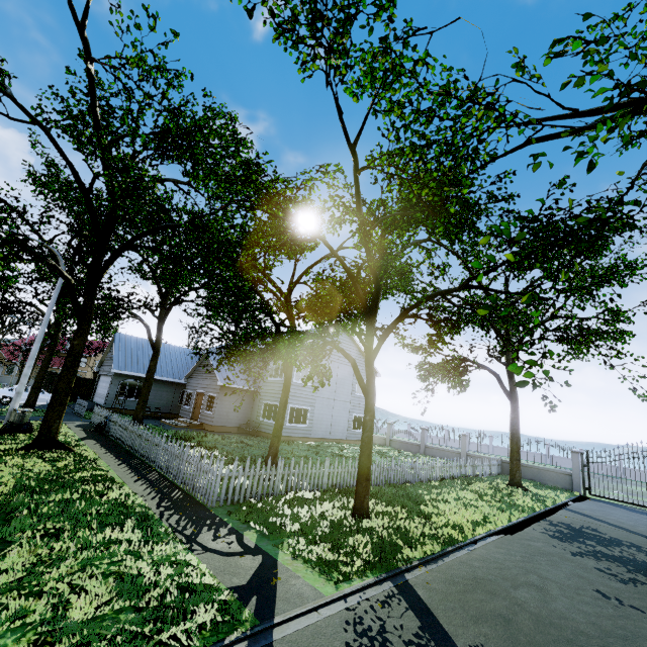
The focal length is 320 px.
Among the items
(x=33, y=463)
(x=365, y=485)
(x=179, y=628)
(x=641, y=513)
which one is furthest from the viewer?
(x=641, y=513)

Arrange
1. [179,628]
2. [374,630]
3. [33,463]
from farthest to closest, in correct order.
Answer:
[33,463] > [374,630] > [179,628]

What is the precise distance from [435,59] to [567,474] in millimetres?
23528

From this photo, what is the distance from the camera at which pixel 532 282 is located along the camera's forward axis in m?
20.1

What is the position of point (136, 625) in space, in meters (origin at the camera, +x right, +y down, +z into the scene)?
(-2.22, 3.60, 3.86)

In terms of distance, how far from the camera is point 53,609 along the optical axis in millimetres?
3973

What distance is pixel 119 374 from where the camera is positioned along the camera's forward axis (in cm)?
2614

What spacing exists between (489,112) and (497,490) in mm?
16255

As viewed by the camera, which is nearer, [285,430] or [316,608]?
[316,608]

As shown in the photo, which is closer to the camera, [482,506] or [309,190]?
[309,190]

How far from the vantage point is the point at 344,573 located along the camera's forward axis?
5.73m

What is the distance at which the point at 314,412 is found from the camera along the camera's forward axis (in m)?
24.5

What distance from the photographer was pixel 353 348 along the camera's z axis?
28234mm

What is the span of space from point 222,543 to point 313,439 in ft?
60.6

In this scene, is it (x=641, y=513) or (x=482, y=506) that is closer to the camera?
(x=482, y=506)

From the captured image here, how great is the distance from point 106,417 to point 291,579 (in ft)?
52.1

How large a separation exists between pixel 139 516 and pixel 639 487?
42.5 metres

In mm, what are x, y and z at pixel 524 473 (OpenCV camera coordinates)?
(13240, 9905, 21344)

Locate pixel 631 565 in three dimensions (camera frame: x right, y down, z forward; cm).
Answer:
(797, 627, 838)

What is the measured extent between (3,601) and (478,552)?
889cm

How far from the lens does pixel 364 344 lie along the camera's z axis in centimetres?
977

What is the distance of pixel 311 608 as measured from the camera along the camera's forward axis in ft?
15.4

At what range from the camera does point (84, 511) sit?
667 centimetres
